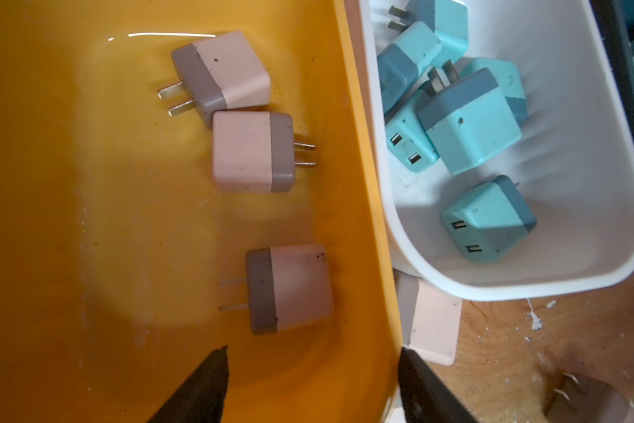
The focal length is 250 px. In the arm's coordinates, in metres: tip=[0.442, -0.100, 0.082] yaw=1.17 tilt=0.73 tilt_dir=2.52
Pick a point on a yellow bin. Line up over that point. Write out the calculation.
Yellow bin: pixel (99, 237)
Spot straight below the gripper: (291, 332)
Offset right in the picture ~ -0.110 m
Offset up in the picture ~ 0.051 m
Picture right, in the arm's axes = (cos(yaw), sin(yaw)) = (cos(1.17), sin(1.17)) = (0.390, 0.921)
Picture up, in the arm's axes = (-sin(yaw), cos(yaw)) = (-0.921, 0.390)
Move = offset right * picture right + offset up * picture up = -0.110 * (0.390, 0.921) + 0.051 * (-0.921, 0.390) = (-0.090, -0.081) m
Target = tip + move = (0.442, -0.100) + (-0.090, -0.081) = (0.352, -0.181) m
Length of the move = sqrt((-0.090)**2 + (-0.081)**2) = 0.121 m
Lined up to begin with (within 0.02 m)? 0.121 >= 0.02, so no
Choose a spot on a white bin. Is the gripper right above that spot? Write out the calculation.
White bin: pixel (572, 163)
Spot straight below the gripper: (291, 332)
Offset right in the picture ~ 0.183 m
Offset up in the picture ~ 0.098 m
Picture right, in the arm's axes = (cos(yaw), sin(yaw)) = (cos(1.17), sin(1.17)) = (0.390, 0.921)
Picture up, in the arm's axes = (-sin(yaw), cos(yaw)) = (-0.921, 0.390)
Move = offset right * picture right + offset up * picture up = 0.183 * (0.390, 0.921) + 0.098 * (-0.921, 0.390) = (-0.019, 0.207) m
Target = tip + move = (0.442, -0.100) + (-0.019, 0.207) = (0.423, 0.107) m
Length of the move = sqrt((-0.019)**2 + 0.207**2) = 0.208 m
Lined up (within 0.02 m)? 0.208 >= 0.02, so no
